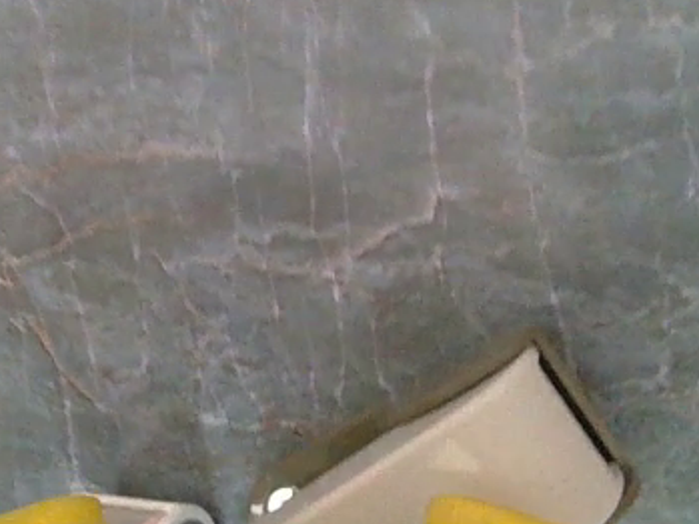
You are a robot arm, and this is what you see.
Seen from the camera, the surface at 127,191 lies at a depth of 0.150m.
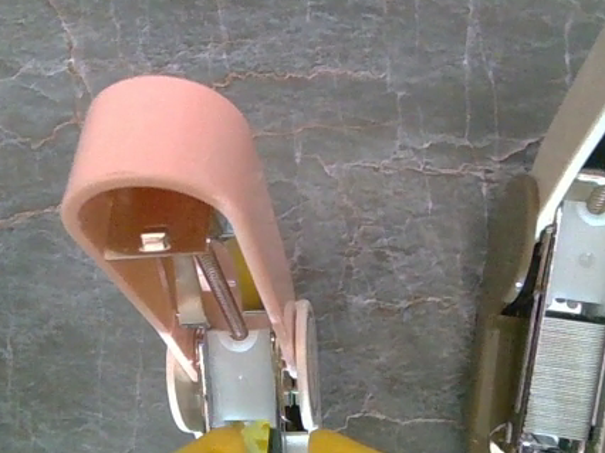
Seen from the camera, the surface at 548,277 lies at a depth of 0.101m.
